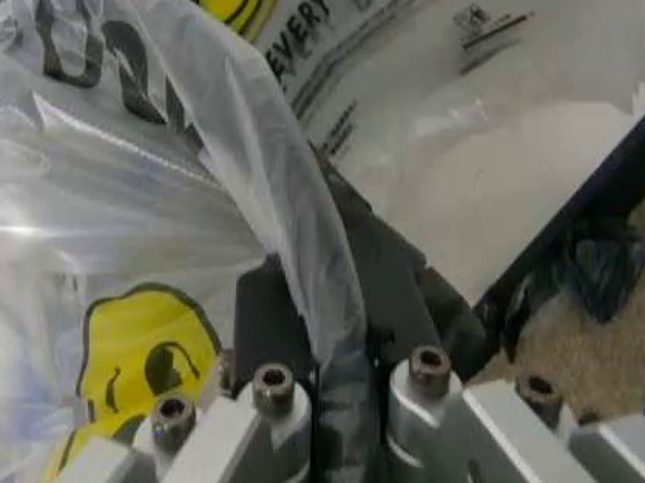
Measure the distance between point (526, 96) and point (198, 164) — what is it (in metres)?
0.228

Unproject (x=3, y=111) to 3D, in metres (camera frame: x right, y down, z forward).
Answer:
(-0.102, -0.031, 0.148)

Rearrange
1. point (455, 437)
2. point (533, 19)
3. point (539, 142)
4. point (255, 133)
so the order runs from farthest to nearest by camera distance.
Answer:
point (539, 142) > point (533, 19) > point (255, 133) > point (455, 437)

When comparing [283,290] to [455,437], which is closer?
[455,437]

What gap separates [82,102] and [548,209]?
397 millimetres

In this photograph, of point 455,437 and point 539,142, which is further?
point 539,142

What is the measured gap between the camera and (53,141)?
0.488 feet

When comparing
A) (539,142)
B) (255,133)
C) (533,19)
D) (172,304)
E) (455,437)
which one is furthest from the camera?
(539,142)

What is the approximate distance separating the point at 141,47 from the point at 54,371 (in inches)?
3.27

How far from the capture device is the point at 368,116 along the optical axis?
34.8 cm

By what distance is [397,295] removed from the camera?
113 millimetres

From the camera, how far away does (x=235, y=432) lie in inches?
2.95

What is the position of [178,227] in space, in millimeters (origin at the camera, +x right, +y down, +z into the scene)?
(-44, -3, 149)

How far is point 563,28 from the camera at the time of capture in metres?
0.265

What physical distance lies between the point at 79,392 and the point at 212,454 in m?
0.096

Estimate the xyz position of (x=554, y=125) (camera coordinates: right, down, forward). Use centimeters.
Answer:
(17.6, -6.6, 40.7)

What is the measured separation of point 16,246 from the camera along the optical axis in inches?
6.00

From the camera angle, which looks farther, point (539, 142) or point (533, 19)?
point (539, 142)

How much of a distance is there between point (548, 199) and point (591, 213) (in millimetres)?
38

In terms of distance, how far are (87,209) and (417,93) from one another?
23.2 centimetres

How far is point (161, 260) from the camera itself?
0.493 ft

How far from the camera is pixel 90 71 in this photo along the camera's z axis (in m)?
0.141

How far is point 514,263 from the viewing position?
1.513 feet
